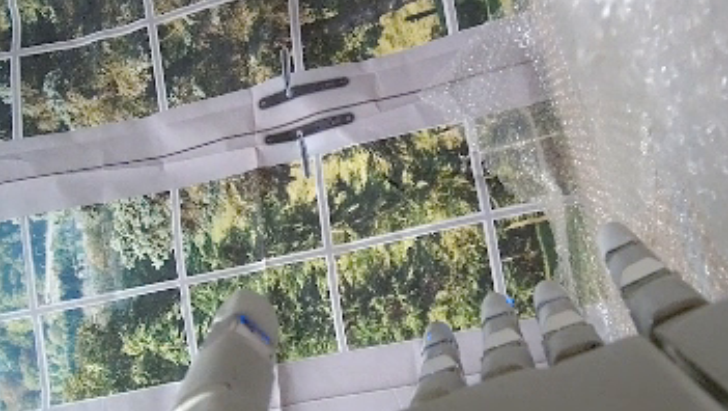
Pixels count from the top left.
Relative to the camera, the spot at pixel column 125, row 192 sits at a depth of 65.2 centimetres.
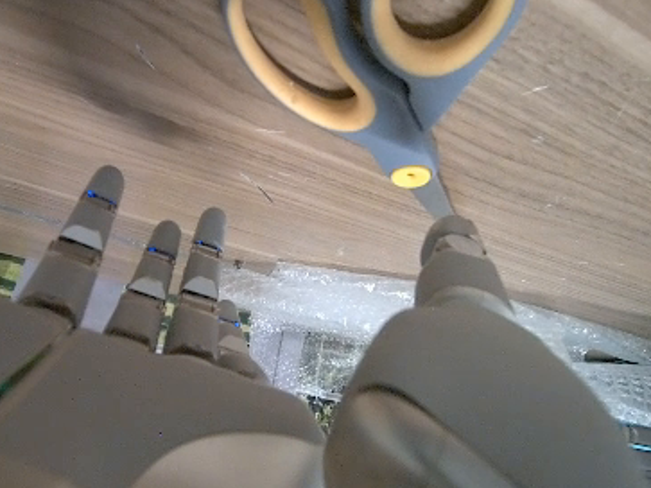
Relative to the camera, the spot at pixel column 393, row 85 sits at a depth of 14.0 centimetres.
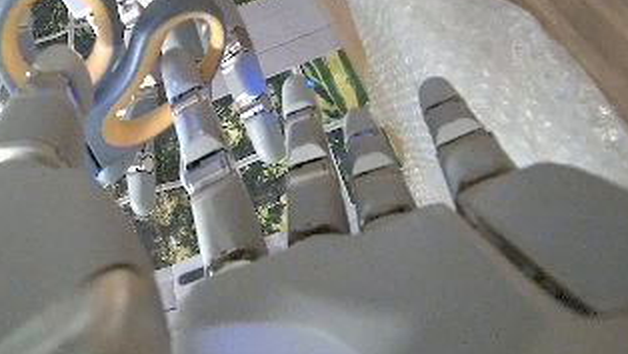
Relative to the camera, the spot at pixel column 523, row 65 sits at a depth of 25.4 centimetres.
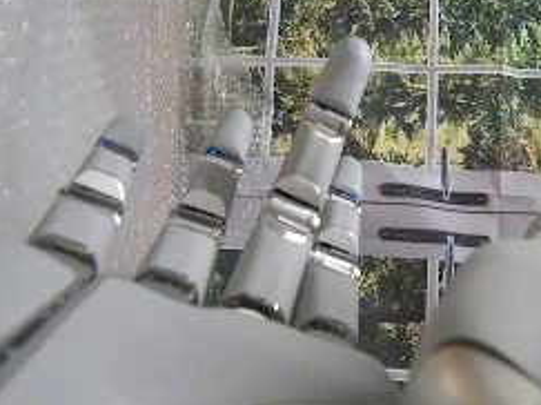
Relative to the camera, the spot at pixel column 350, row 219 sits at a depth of 14.7 centimetres.
